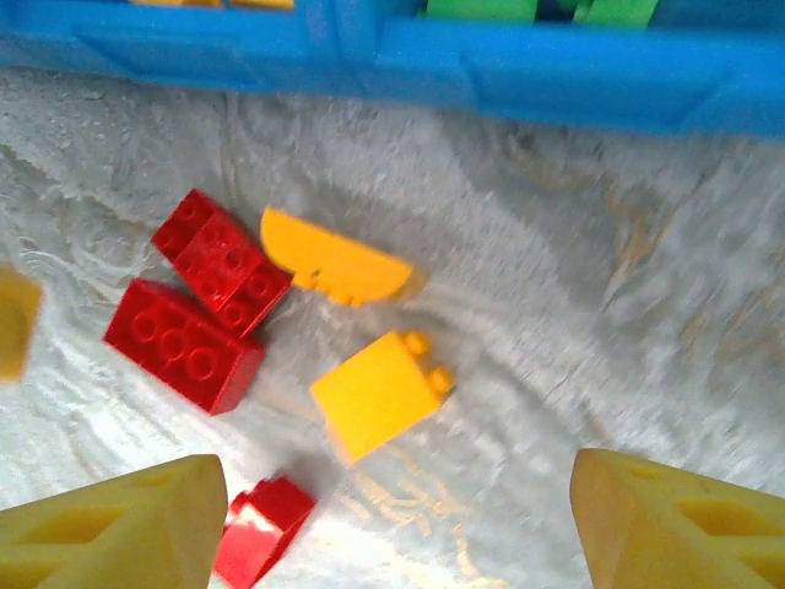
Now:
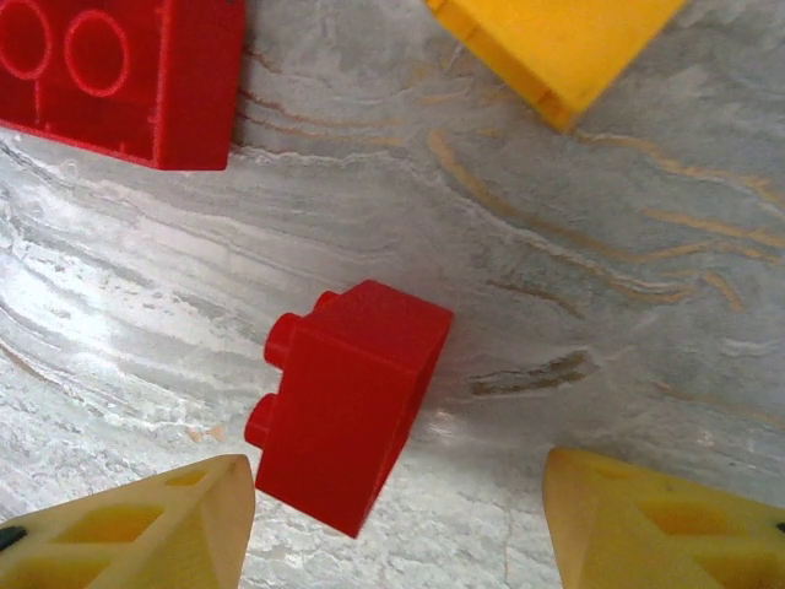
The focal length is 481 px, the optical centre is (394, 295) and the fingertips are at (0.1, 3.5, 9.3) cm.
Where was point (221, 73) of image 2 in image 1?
[248, 375]
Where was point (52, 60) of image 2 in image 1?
[182, 358]
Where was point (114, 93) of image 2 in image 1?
[203, 380]
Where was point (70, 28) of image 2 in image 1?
[195, 350]
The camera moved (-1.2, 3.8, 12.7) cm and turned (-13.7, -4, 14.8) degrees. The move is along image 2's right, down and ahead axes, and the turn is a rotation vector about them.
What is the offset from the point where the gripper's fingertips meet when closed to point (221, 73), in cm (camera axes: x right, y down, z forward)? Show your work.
Same point in image 1: (248, 375)
Lens distortion: small
With the camera's turn undone = (248, 375) rotated by (13.7, 4, -14.8) degrees = (296, 289)
Shift in y = 289 - 73 = 216 px
Pixels from centre = 289 - 295 = -6 px
Depth = (focal length * move down - pixels from centre * move ahead) / shift = (481 * 3.8 - (-6) * 12.7) / 216 = (1827.8 - (-76.2)) / 216 = 1904 / 216 = 8.8 cm
Right of the camera = (x - centre x) * depth / focal length = (221 - 394) * 8.8 / 481 = -3.2 cm
Down from the camera = (y - centre y) * depth / focal length = (73 - 295) * 8.8 / 481 = -4.1 cm
Offset = (right, down, depth) - fingertips = (-3.2, -4.1, 8.8) - (0.1, 3.5, 9.3) = (-3.3, -7.6, -0.5) cm
If I closed now, would that point be between the fingertips? no
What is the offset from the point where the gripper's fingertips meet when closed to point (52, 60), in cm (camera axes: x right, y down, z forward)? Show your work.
Same point in image 1: (182, 358)
Lens distortion: small
With the camera's turn undone = (182, 358) rotated by (13.7, 4, -14.8) degrees = (231, 289)
Shift in y = 289 - 60 = 229 px
Pixels from centre = 289 - 295 = -6 px
Depth = (focal length * move down - pixels from centre * move ahead) / shift = (481 * 3.8 - (-6) * 12.7) / 229 = (1827.8 - (-76.2)) / 229 = 1904 / 229 = 8.3 cm
Right of the camera = (x - centre x) * depth / focal length = (52 - 394) * 8.3 / 481 = -5.9 cm
Down from the camera = (y - centre y) * depth / focal length = (60 - 295) * 8.3 / 481 = -4.1 cm
Offset = (right, down, depth) - fingertips = (-5.9, -4.1, 8.3) - (0.1, 3.5, 9.3) = (-6.0, -7.6, -1.0) cm
If I closed now, would that point be between the fingertips? no
